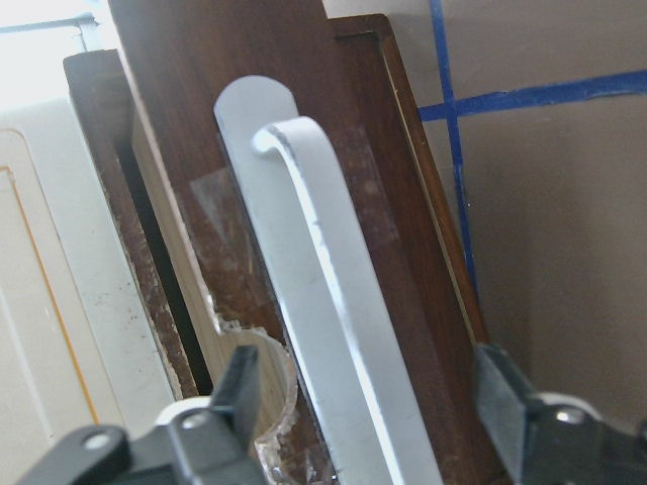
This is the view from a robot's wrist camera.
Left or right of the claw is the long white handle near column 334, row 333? left
